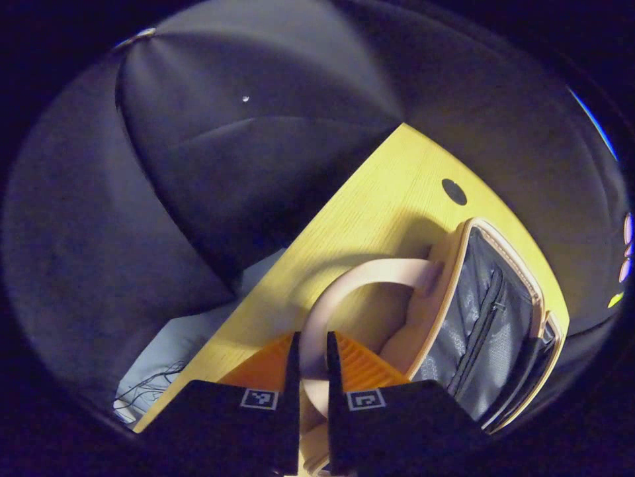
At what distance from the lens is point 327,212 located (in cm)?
19.9

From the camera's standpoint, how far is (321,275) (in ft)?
0.564

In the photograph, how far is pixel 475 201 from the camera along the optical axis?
270 mm

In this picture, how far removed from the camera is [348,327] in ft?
0.506

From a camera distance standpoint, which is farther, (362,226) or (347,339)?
(362,226)

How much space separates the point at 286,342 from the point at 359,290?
80mm

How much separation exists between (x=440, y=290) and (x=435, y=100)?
31.7 cm

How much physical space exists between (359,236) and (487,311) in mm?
151

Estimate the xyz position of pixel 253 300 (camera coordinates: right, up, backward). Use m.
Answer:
(-0.050, -0.054, -0.151)

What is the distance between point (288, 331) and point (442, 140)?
0.397 m

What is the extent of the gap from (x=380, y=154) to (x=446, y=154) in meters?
0.159

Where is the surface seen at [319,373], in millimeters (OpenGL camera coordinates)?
(2, -91, -103)

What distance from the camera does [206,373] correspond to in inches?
4.59

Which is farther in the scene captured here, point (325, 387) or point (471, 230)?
point (471, 230)

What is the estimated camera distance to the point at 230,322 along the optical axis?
0.140 metres

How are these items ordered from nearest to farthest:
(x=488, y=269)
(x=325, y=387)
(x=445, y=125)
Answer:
(x=325, y=387)
(x=488, y=269)
(x=445, y=125)

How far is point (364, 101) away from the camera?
0.887 ft

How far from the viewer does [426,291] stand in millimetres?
139

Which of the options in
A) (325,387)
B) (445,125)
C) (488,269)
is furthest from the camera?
(445,125)

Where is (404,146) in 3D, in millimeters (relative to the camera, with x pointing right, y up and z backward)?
(134, 162, -279)

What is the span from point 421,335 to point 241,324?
129mm

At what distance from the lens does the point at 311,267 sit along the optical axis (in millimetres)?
173

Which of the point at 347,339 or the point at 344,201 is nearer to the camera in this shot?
the point at 347,339
